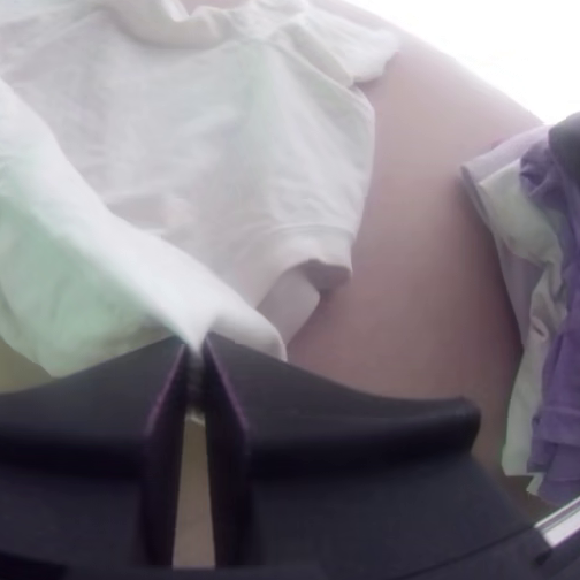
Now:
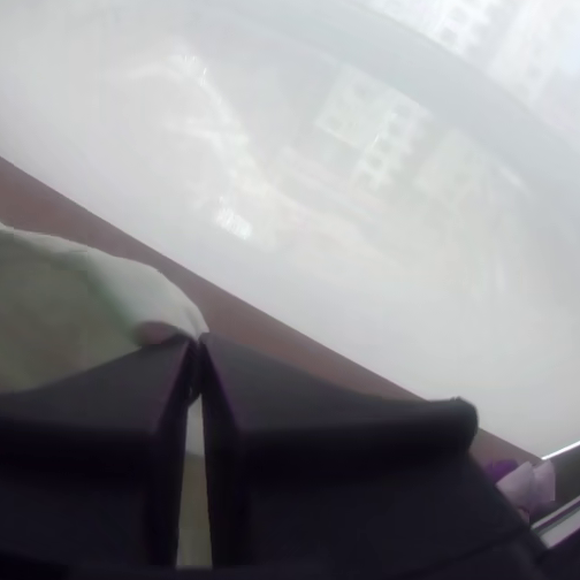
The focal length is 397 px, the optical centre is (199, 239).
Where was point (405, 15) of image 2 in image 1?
out of view
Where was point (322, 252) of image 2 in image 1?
[438, 15]
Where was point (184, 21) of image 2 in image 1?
out of view
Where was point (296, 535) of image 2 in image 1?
on the gripper
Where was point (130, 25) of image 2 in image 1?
out of view
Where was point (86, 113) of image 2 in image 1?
out of view
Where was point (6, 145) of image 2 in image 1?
out of view
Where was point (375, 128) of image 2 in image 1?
out of view
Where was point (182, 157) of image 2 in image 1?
out of view
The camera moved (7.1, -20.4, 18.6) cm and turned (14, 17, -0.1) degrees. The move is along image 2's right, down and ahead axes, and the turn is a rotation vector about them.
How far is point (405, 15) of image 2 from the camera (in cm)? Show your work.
Match in image 1: out of view, so can't triangulate
Depth ~ 26.8 cm
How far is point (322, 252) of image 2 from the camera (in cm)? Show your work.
Match in image 1: (438, 15)
Lens distortion: too large to triangulate
Depth ~ 36.3 cm
